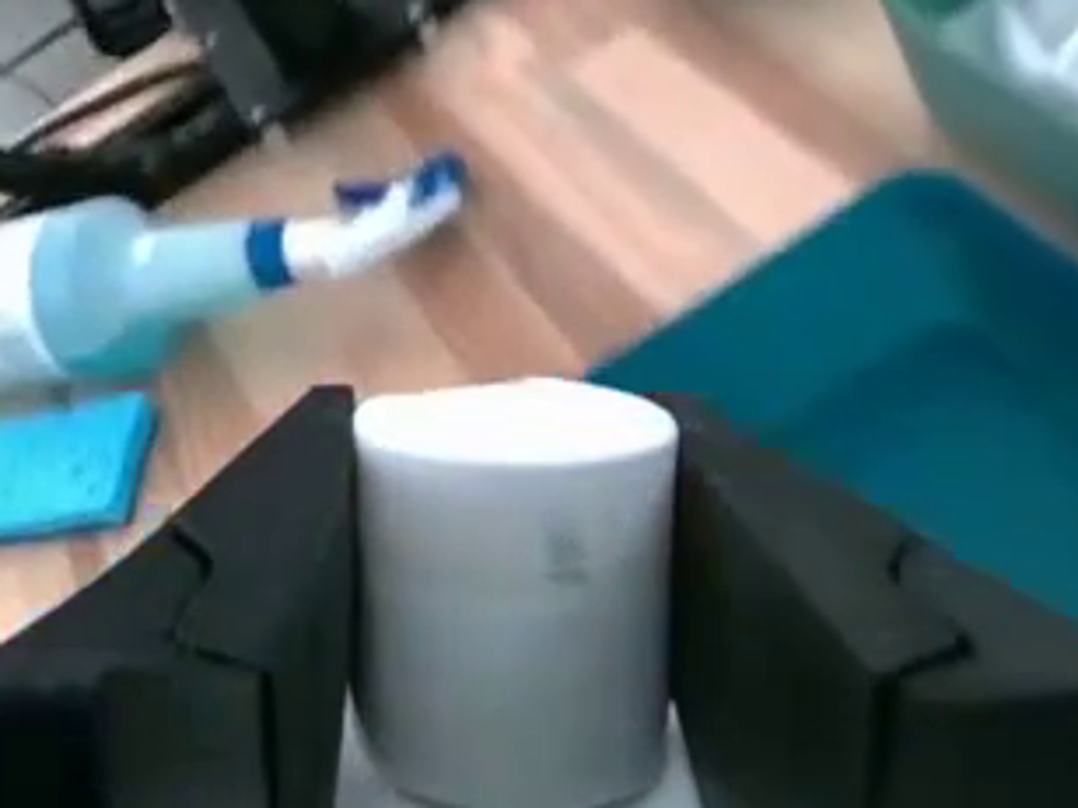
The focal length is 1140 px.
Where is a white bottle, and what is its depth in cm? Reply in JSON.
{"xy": [516, 470], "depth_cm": 7.7}
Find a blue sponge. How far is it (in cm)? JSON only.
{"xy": [50, 477], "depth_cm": 53.0}
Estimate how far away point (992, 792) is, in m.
0.05
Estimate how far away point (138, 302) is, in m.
0.53
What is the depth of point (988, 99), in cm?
39.5
